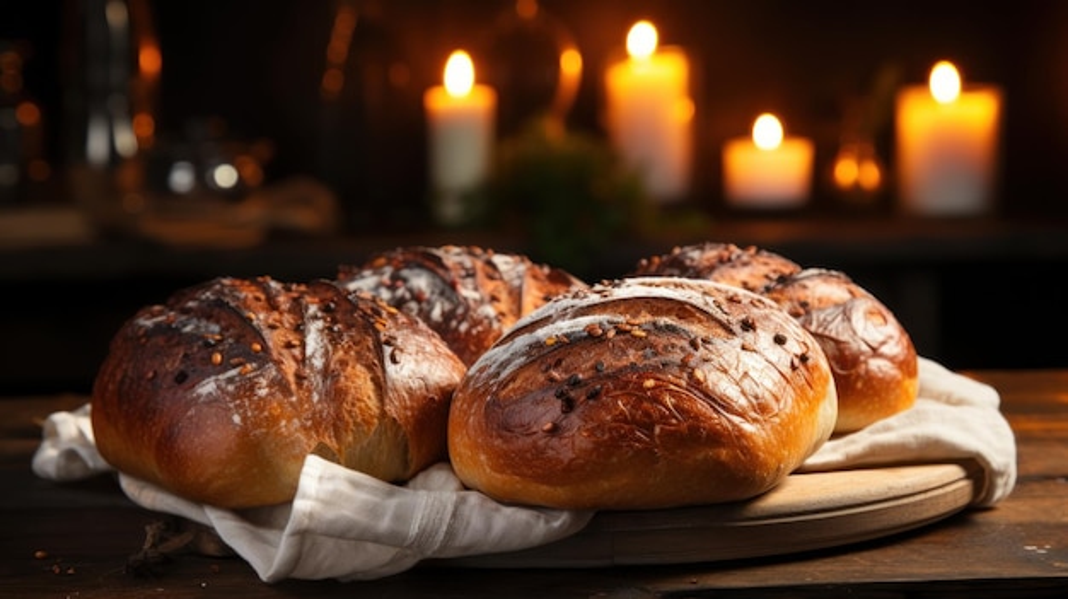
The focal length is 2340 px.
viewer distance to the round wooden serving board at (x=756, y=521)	972 millimetres.
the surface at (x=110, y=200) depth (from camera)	1868 millimetres.
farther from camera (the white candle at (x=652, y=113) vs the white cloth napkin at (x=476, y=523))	The white candle.
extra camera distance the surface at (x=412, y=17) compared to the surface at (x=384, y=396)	1168 millimetres.
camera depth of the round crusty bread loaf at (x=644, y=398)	960 millimetres.
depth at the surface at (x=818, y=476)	1016 millimetres.
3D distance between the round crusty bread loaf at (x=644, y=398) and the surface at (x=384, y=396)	128 millimetres.
